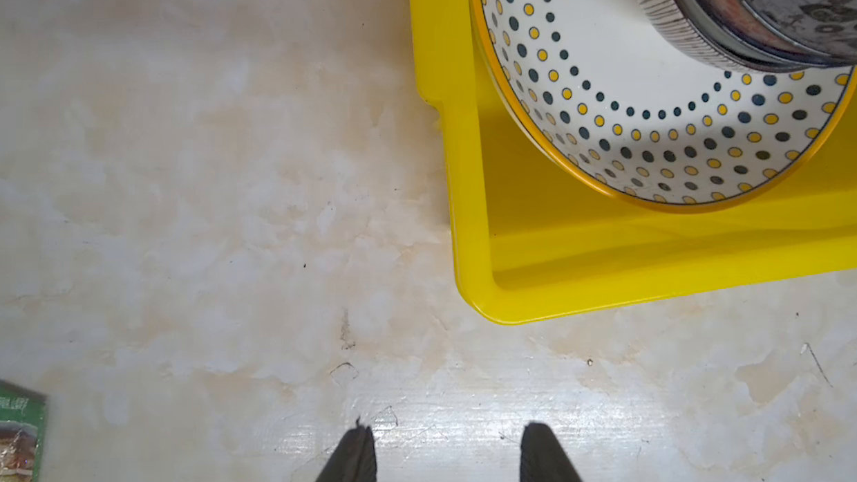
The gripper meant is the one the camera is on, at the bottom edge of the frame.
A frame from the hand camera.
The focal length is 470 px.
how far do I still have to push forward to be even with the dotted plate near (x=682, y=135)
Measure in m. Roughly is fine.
Still 0.16 m.
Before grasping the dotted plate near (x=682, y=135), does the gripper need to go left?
no
